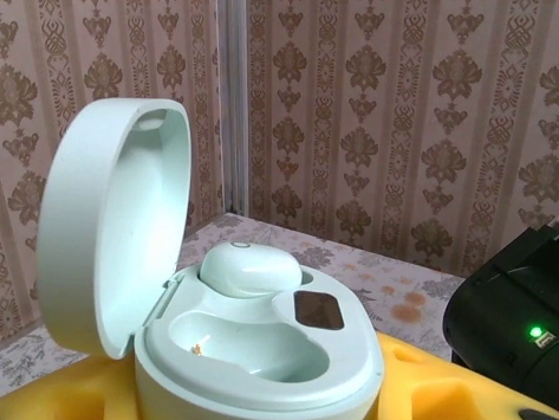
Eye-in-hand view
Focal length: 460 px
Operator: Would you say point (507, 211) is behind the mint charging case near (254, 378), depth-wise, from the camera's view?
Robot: yes
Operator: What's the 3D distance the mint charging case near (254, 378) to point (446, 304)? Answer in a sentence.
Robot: Going straight from the mint charging case near (254, 378) to point (446, 304) covers 25.9 in.
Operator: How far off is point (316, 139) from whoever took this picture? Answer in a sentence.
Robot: Relative to the camera, point (316, 139) sits at a depth of 33.2 in.
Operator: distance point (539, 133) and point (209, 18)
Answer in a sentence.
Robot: Going straight from point (539, 133) to point (209, 18) covers 22.0 in.
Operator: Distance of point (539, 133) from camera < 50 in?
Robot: yes
